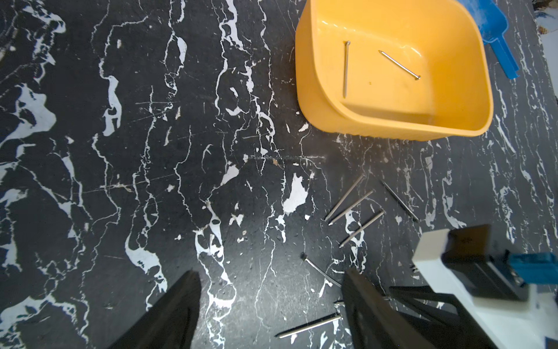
Should the hand be moved left or right to match up with the loose nails at (352, 207)?
Answer:
Right
find the forward offset of the loose nails at (352, 207) from the fingertips along the gripper's axis
Answer:
122 millimetres
